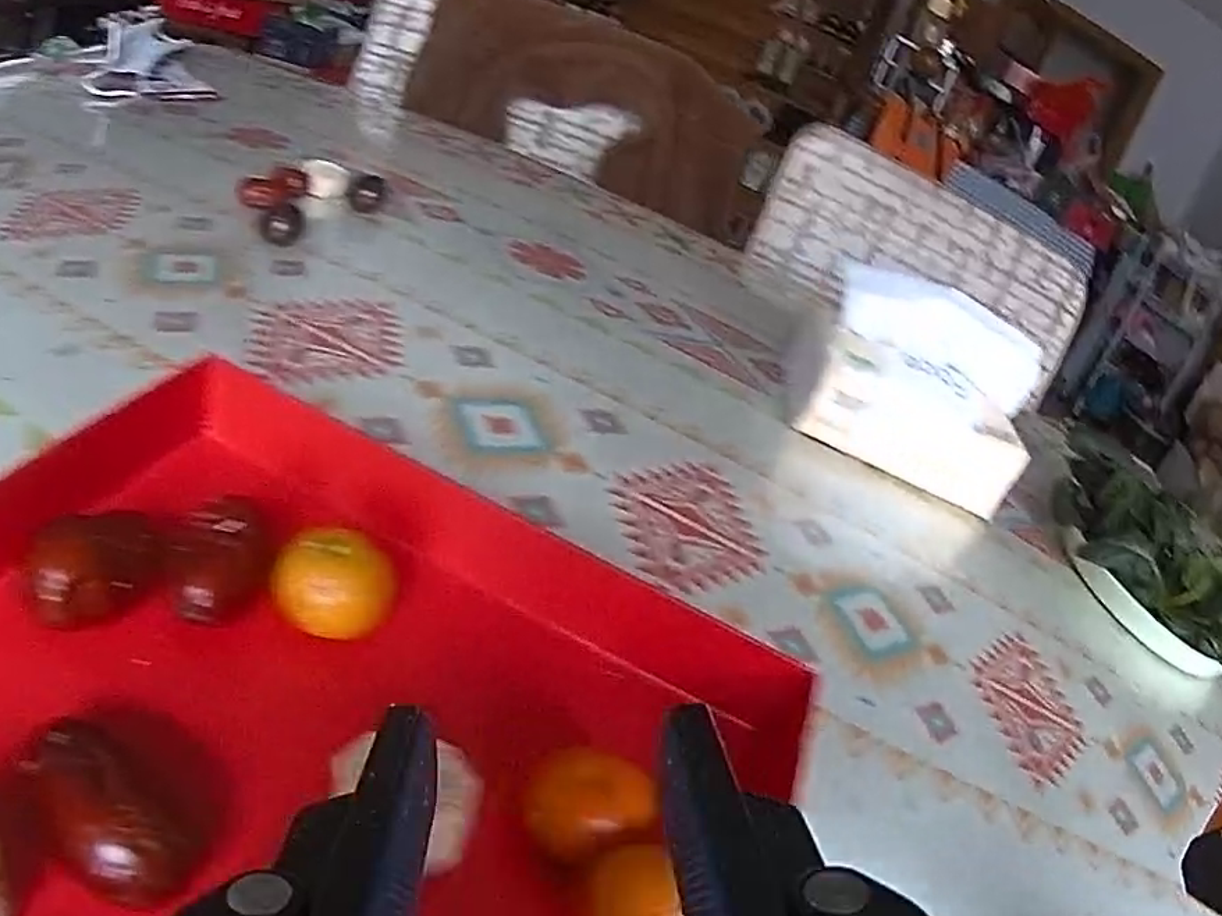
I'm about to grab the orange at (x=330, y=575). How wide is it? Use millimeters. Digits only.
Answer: 36
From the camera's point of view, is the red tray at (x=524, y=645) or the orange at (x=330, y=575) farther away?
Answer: red tray
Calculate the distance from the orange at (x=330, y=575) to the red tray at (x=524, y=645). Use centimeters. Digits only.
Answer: 7.1
